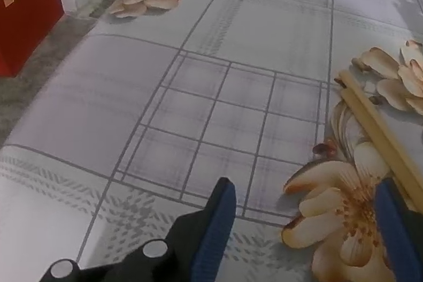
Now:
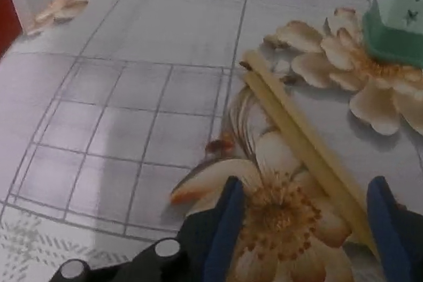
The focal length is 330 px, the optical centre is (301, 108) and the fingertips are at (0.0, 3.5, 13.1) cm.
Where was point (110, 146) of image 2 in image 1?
[224, 137]
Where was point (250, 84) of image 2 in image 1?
[345, 99]
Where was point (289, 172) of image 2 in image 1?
[380, 176]
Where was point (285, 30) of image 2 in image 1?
[369, 55]
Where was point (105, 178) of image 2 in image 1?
[221, 166]
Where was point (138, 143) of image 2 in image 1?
[251, 138]
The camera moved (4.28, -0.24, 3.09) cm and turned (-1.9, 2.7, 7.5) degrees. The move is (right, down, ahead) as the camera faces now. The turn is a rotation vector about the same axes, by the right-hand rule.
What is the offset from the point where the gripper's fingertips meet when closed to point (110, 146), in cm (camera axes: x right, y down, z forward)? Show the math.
Same point in image 1: (224, 137)
Lens distortion: too large to triangulate
Depth by eye ≈ 13.2 cm
Right of the camera ≈ -8.7 cm
Down from the camera ≈ 1.8 cm
From the fingertips = (right, down, depth) - fingertips = (-8.7, 1.8, 13.2) - (0.0, 3.5, 13.1) = (-8.7, -1.7, 0.1) cm
Between the fingers? no
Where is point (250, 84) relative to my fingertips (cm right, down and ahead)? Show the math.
Same point in image 1: (345, 99)
Lens distortion: small
With the camera's turn undone = (345, 99) rotated by (1.9, -2.7, -7.5) degrees = (327, 83)
Shift in x = 327 - 250 = 77 px
Pixels from centre = 327 - 301 = 26 px
Depth = (focal length * move right - pixels from centre * move ahead) / shift = (330 * 4.28 - 26 * 3.09) / 77 = (1412.4 - 80.34) / 77 = 1332.06 / 77 = 17.3 cm
Right of the camera = (x - centre x) * depth / focal length = (250 - 301) * 17.3 / 330 = -2.7 cm
Down from the camera = (y - centre y) * depth / focal length = (84 - 108) * 17.3 / 330 = -1.3 cm
From the fingertips = (right, down, depth) - fingertips = (-2.7, -1.3, 17.3) - (0.0, 3.5, 13.1) = (-2.7, -4.8, 4.2) cm
Between the fingers? no
